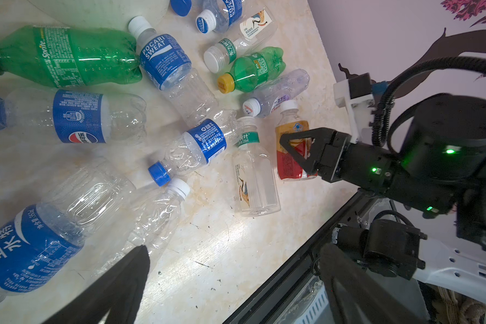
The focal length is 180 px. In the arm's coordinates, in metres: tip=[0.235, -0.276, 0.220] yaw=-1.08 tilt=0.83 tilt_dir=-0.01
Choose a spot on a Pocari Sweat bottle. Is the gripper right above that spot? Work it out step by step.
Pocari Sweat bottle: at (205, 141)
Where the gripper would land: (165, 220)
Gap right in the picture ≈ 0.039 m
Gap up in the picture ≈ 0.104 m
Picture right, in the arm's axes = (cos(yaw), sin(yaw)) = (cos(-1.08), sin(-1.08)) = (0.471, -0.882)
Picture up, in the arm's axes = (-sin(yaw), cos(yaw)) = (0.882, 0.471)
Move = gap right × picture right + gap up × picture up = 0.039 × (0.471, -0.882) + 0.104 × (0.882, 0.471) = (0.110, 0.015) m
Target = tip + move = (0.235, -0.276) + (0.110, 0.015) = (0.345, -0.261) m
Distance to move = √(0.110² + 0.015²) = 0.111 m
Lined up (within 0.02 m)? 0.111 ≥ 0.02, so no
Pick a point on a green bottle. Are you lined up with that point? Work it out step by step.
Green bottle: at (256, 68)
Where the gripper would land: (165, 220)
Gap right in the picture ≈ 0.128 m
Gap up in the picture ≈ 0.244 m
Picture right, in the arm's axes = (cos(yaw), sin(yaw)) = (cos(-1.08), sin(-1.08)) = (0.471, -0.882)
Picture up, in the arm's axes = (-sin(yaw), cos(yaw)) = (0.882, 0.471)
Move = gap right × picture right + gap up × picture up = 0.128 × (0.471, -0.882) + 0.244 × (0.882, 0.471) = (0.275, 0.002) m
Target = tip + move = (0.235, -0.276) + (0.275, 0.002) = (0.510, -0.274) m
Distance to move = √(0.275² + 0.002²) = 0.275 m
Lined up (within 0.02 m)? 0.275 ≥ 0.02, so no
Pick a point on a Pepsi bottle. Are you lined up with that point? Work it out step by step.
Pepsi bottle: at (47, 116)
Where the gripper would land: (165, 220)
Gap right in the picture ≈ -0.134 m
Gap up in the picture ≈ 0.107 m
Picture right, in the arm's axes = (cos(yaw), sin(yaw)) = (cos(-1.08), sin(-1.08)) = (0.471, -0.882)
Picture up, in the arm's axes = (-sin(yaw), cos(yaw)) = (0.882, 0.471)
Move = gap right × picture right + gap up × picture up = -0.134 × (0.471, -0.882) + 0.107 × (0.882, 0.471) = (0.031, 0.169) m
Target = tip + move = (0.235, -0.276) + (0.031, 0.169) = (0.266, -0.107) m
Distance to move = √(0.031² + 0.169²) = 0.172 m
Lined up (within 0.02 m)? 0.172 ≥ 0.02, so no
